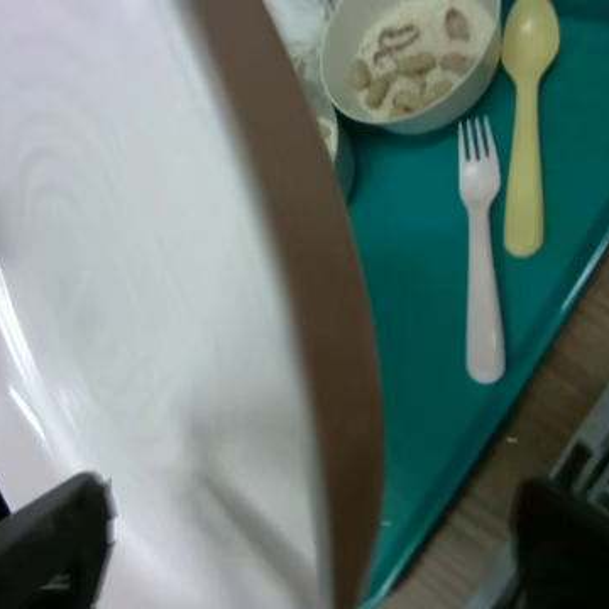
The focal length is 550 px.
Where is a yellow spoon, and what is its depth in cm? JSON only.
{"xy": [532, 32], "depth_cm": 32.5}
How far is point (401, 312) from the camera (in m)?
0.36
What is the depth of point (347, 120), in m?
0.41
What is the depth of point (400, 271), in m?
0.36
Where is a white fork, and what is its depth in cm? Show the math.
Pixel: (479, 166)
Endpoints: (478, 120), (485, 383)
Apparent size = sqrt((485 - 478)**2 + (383 - 120)**2) = 263 px
Real size ~ 16.2 cm
Distance from the camera = focal length * real size / apparent size = 550 * 16.2 / 263 = 33.9 cm
